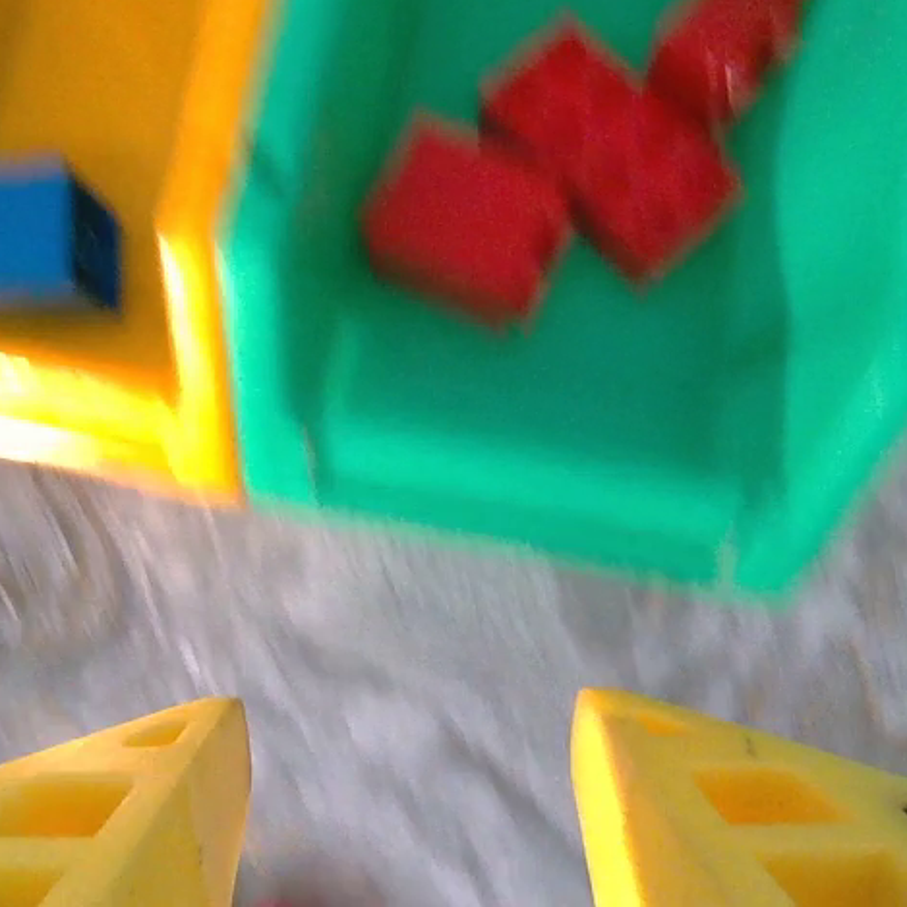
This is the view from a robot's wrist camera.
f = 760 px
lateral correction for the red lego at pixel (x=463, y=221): right
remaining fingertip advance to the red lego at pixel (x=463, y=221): 10.9 cm
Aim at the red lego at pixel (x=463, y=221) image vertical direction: up
